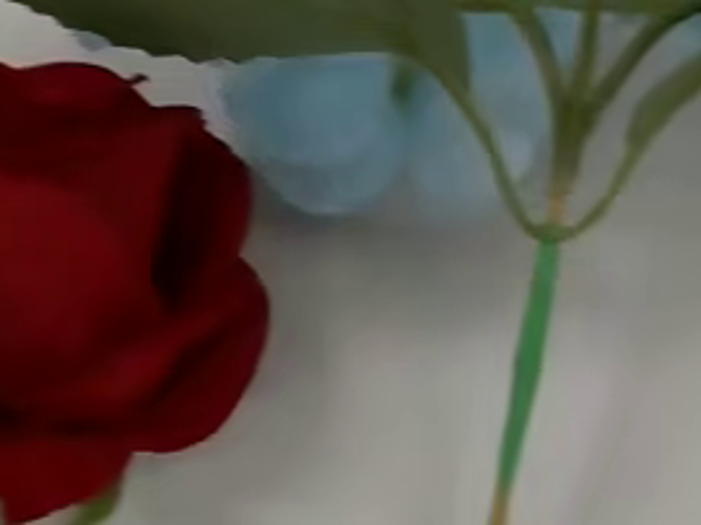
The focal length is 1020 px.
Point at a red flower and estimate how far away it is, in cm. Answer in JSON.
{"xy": [27, 292], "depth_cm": 16.3}
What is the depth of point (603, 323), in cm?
19.8
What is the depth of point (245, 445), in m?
0.213
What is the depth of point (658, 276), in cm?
19.6
